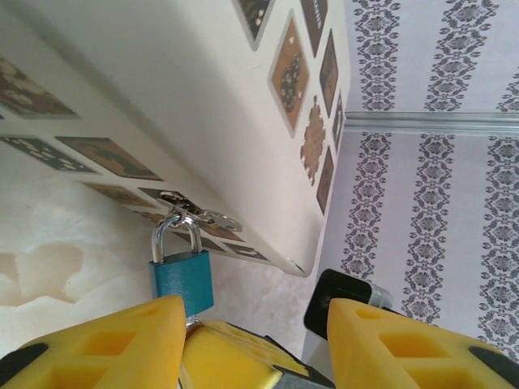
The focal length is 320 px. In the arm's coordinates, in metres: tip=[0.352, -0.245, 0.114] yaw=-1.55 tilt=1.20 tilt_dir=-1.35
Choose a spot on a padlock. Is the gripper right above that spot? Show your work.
Padlock: pixel (182, 279)
Going straight down, the gripper lands at: (35, 255)
Offset right in the image ≈ 0.019 m
Offset up in the image ≈ -0.007 m
Image right, in the arm's axes = (cos(yaw), sin(yaw)) = (cos(-1.55), sin(-1.55)) = (0.021, -1.000)
Image up, in the arm's axes = (-sin(yaw), cos(yaw)) = (1.000, 0.021)
Move = offset right * image right + offset up * image up = 0.019 * (0.021, -1.000) + (-0.007) * (1.000, 0.021) = (-0.007, -0.019) m
Goal = tip + move = (0.352, -0.245) + (-0.007, -0.019) = (0.345, -0.264) m
Length of the move = sqrt((-0.007)^2 + (-0.019)^2) = 0.02025 m
Lined up (within 0.02 m)? 0.02025 >= 0.02, so no
